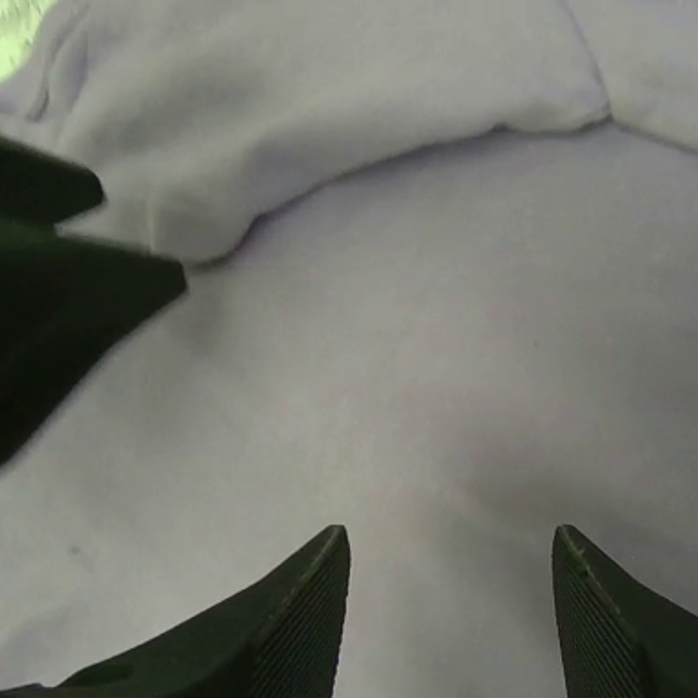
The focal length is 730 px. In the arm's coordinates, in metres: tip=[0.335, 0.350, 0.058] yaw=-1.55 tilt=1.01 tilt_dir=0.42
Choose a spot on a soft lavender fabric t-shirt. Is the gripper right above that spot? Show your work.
Soft lavender fabric t-shirt: at (669, 277)
Going straight down, the gripper lands at: (529, 529)
Gap right in the image ≈ 0.036 m
Gap up in the image ≈ 0.058 m
Image right, in the arm's axes = (cos(yaw), sin(yaw)) = (cos(-1.55), sin(-1.55)) = (0.021, -1.000)
Image up, in the arm's axes = (-sin(yaw), cos(yaw)) = (1.000, 0.021)
Move = gap right * image right + gap up * image up = 0.036 * (0.021, -1.000) + 0.058 * (1.000, 0.021) = (0.059, -0.035) m
New position = tip + move = (0.335, 0.350) + (0.059, -0.035) = (0.394, 0.315) m
Length of the move = sqrt(0.059^2 + (-0.035)^2) = 0.069 m
Lined up (within 0.02 m)? 0.069 >= 0.02, so no
